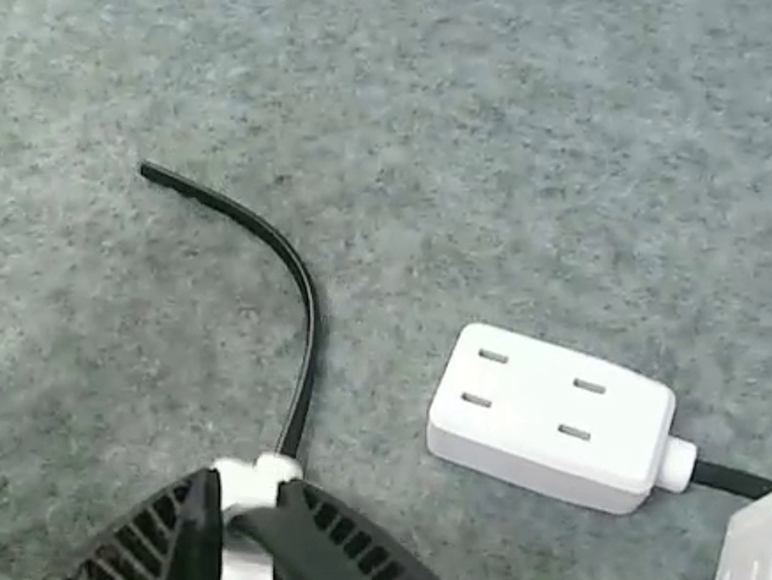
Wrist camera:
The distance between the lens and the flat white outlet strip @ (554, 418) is 0.173 metres.
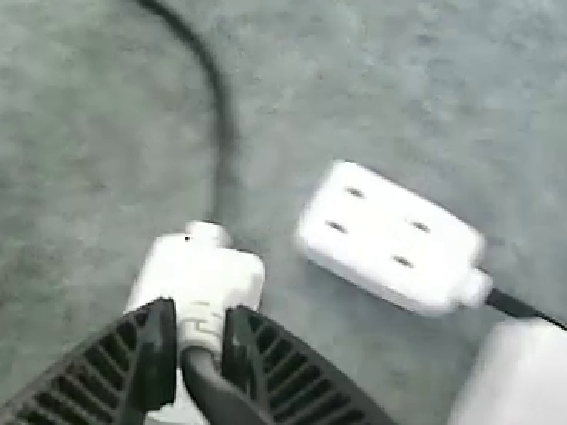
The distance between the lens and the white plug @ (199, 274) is 0.148 metres.
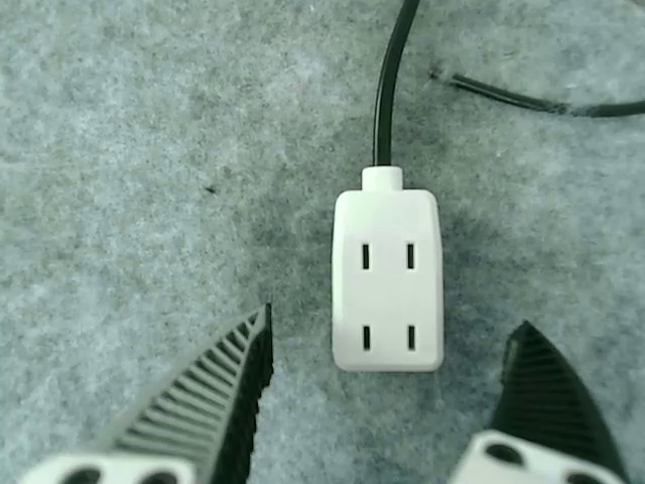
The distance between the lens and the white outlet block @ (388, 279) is 0.114 metres.
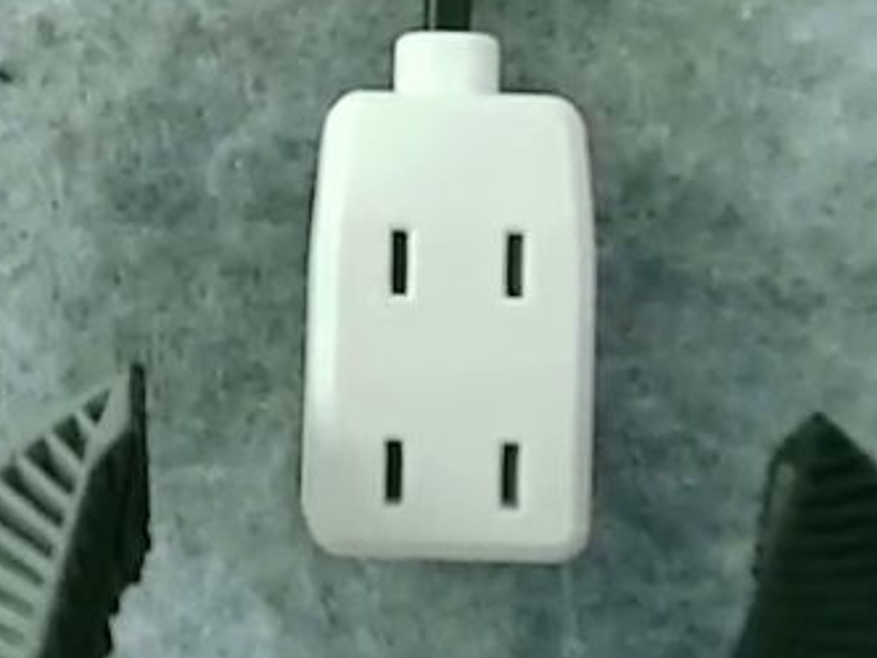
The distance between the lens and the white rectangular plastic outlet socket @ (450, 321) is 0.117 metres.
